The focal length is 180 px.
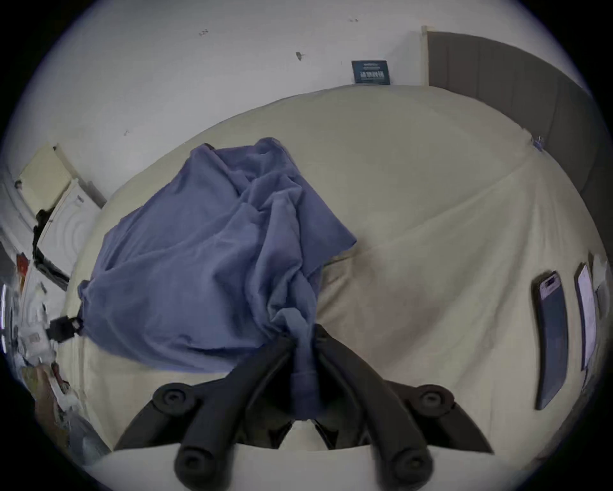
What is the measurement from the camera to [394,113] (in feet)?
0.950

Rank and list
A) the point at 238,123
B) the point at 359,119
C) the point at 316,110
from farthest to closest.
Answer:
the point at 238,123 > the point at 316,110 > the point at 359,119

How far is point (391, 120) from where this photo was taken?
0.269 metres

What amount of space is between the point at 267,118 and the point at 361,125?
31.7 centimetres

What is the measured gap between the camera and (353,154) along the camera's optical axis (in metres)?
0.225

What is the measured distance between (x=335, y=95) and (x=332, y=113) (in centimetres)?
24.7

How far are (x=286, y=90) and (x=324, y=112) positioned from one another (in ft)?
1.496

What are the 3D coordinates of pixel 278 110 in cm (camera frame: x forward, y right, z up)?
(48.3, -9.2, 44.5)

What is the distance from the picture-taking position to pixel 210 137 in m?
0.514

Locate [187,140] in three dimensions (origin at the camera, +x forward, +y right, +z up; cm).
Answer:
(69.6, -61.2, 54.0)

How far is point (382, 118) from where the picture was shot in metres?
0.280

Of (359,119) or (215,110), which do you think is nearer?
(359,119)

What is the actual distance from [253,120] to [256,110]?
8.48 inches

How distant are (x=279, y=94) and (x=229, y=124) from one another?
276 mm

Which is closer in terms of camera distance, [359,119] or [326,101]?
[359,119]

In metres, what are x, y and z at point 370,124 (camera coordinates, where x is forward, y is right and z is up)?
(0.270, 0.117, 0.220)

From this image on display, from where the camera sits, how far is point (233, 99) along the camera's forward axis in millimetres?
595

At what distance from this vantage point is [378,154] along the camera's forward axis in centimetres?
21.5

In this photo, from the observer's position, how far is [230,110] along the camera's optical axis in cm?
63.5

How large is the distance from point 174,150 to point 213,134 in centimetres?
34.4

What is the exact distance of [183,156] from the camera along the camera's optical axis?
18.92 inches

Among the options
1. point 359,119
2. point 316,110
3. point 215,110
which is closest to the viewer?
point 359,119
